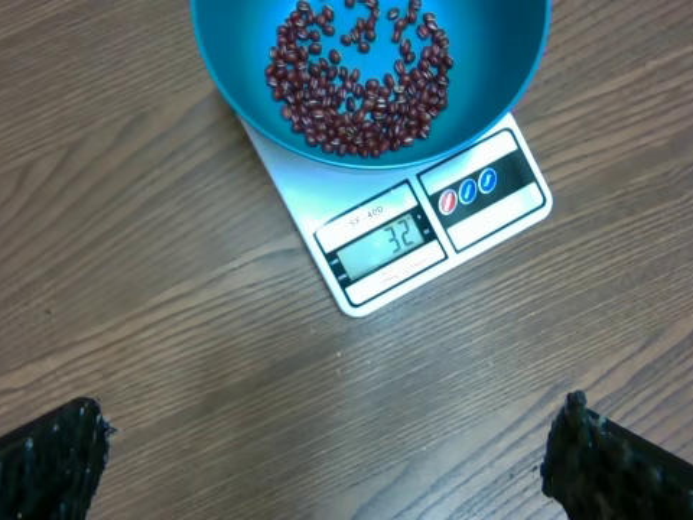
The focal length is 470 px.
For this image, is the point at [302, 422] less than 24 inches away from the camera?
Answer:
Yes
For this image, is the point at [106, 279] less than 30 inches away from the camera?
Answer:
Yes
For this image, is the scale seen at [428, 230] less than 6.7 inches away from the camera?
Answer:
No
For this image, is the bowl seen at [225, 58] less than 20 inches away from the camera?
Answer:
Yes
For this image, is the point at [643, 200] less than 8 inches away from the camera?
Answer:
No
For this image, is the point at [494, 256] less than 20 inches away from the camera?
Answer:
Yes
